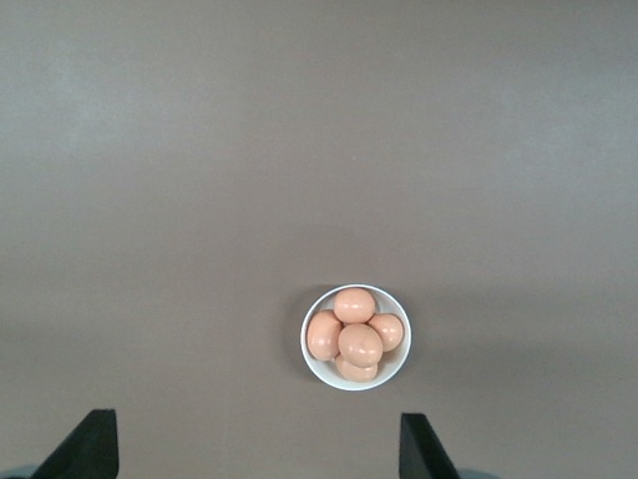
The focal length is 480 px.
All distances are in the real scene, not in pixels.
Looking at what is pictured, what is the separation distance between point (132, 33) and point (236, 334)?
35.3cm

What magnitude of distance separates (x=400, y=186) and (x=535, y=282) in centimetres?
19.6

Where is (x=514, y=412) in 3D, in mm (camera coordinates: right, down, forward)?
(237, 210, 592)

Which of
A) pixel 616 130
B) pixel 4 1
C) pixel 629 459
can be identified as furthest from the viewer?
pixel 629 459

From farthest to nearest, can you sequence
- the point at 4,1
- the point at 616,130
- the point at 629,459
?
1. the point at 629,459
2. the point at 616,130
3. the point at 4,1

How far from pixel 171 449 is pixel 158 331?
0.494ft

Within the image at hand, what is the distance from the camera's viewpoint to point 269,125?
1.743ft

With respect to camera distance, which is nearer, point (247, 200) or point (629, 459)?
point (247, 200)

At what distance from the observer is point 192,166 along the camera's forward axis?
1.744 feet

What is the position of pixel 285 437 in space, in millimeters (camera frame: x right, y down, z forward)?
(-41, 240, 580)

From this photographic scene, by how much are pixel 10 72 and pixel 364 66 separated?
1.263ft

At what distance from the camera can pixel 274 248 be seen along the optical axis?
21.62 inches

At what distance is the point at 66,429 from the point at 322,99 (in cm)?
49.4

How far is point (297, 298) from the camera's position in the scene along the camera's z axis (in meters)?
0.558

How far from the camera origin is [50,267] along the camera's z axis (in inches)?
21.10

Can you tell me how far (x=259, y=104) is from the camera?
1.731ft

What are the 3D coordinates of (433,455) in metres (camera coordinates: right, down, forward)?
(0.028, 0.054, 0.121)

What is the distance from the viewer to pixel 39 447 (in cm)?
56.3

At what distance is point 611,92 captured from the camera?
55.0cm

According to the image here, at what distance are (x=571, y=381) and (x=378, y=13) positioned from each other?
0.484 meters

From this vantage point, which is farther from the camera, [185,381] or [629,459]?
[629,459]

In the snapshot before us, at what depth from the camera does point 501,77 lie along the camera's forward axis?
540 mm
